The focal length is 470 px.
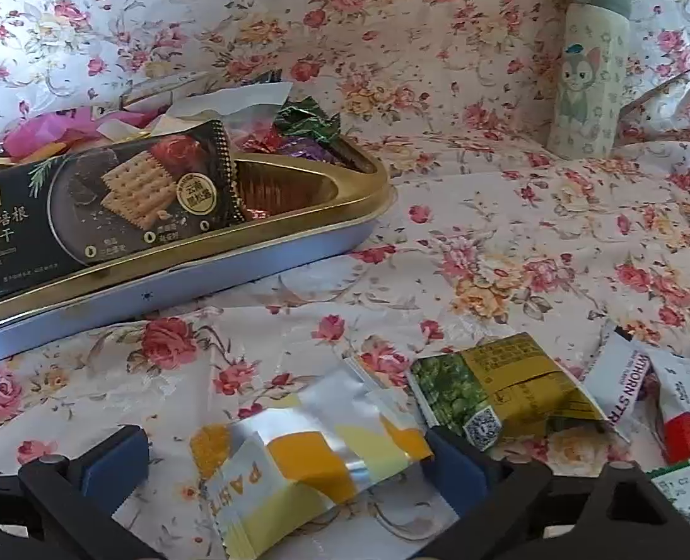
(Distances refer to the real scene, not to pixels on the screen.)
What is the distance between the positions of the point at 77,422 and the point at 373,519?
0.110 m

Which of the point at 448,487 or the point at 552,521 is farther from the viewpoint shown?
the point at 448,487

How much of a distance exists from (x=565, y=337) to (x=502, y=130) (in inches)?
10.92

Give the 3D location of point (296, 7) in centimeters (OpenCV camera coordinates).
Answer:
(-3.0, -20.0, 30.0)

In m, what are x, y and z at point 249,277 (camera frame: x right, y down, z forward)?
(-0.041, -0.001, 0.201)

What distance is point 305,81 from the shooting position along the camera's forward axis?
0.363 meters

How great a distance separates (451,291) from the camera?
0.218 meters

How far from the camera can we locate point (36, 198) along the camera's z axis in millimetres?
157

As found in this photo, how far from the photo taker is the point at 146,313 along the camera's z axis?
0.597 feet

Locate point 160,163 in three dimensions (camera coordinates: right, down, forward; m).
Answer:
(-0.075, -0.050, 0.181)

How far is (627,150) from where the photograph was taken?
395mm

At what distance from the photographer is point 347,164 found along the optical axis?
0.805ft

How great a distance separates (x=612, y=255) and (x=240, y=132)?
0.230 metres

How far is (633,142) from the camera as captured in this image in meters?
0.401

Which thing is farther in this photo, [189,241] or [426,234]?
[426,234]

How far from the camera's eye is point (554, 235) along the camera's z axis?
10.49 inches

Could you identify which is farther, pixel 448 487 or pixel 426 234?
pixel 426 234

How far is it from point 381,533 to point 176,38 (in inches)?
12.91

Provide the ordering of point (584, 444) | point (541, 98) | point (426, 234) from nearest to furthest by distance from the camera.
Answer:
point (584, 444) → point (426, 234) → point (541, 98)

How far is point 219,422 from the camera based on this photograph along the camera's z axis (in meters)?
0.155

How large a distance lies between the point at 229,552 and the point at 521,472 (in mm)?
83

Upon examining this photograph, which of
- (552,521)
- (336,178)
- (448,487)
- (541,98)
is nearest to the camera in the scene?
(552,521)

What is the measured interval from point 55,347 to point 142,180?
0.078 m
